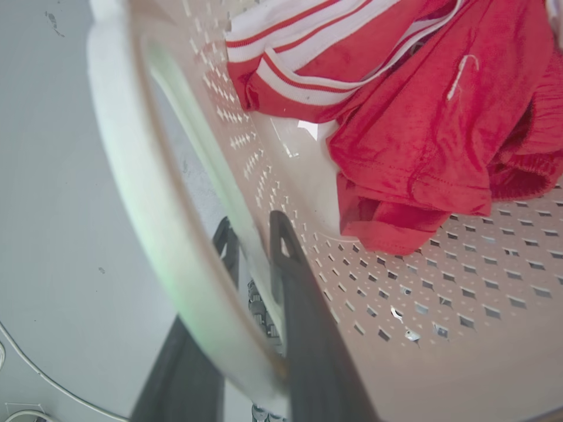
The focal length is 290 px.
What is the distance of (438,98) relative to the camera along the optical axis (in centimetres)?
19.6

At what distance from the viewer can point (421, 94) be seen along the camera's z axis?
0.20 m

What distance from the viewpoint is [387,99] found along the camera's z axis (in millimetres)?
205

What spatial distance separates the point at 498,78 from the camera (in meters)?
0.19

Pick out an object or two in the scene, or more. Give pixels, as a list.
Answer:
- white side handle [141,175]

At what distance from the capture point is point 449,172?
0.616ft
